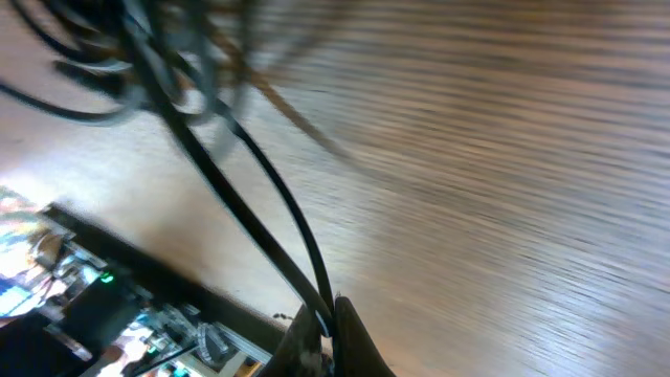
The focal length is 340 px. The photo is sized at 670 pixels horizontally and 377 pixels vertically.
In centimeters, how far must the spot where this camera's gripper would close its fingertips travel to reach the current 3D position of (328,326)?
1.2

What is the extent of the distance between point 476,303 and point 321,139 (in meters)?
0.077

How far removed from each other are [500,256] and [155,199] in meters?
0.207

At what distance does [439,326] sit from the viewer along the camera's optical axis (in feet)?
0.459

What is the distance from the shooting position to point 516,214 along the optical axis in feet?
0.270

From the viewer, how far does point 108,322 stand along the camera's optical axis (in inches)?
13.56

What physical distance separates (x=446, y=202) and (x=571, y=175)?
3.0 centimetres

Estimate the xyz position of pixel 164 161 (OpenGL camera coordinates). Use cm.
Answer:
(-8.5, 1.3, -17.3)

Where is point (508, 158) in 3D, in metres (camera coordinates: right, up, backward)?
(0.038, 0.006, -0.074)

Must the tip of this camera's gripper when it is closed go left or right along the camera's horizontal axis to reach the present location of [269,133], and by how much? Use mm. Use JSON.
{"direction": "left", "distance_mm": 20}

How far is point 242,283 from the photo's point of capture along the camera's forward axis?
0.248 meters

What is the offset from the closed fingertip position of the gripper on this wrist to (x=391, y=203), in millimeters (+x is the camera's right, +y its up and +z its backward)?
(18, 30, -9)

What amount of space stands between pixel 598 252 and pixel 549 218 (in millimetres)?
14

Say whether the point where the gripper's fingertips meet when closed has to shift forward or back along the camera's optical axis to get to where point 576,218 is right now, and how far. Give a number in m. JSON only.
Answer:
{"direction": "back", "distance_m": 0.020}

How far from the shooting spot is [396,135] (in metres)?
0.085

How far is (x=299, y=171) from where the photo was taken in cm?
11.7

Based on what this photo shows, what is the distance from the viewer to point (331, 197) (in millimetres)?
118

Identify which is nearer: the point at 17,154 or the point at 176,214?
the point at 176,214

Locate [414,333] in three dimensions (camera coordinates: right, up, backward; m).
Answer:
(0.038, -0.068, -0.157)

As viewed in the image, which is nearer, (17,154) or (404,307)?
(404,307)

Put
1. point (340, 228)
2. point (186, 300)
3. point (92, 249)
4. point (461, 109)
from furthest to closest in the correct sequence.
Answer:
point (92, 249) → point (186, 300) → point (340, 228) → point (461, 109)

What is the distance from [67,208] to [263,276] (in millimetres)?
376

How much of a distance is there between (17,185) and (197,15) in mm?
659

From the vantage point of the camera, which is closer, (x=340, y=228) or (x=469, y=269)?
(x=469, y=269)

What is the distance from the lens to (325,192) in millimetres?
117

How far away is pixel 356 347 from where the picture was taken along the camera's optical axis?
2.53 inches

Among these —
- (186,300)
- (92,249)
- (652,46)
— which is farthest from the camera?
(92,249)
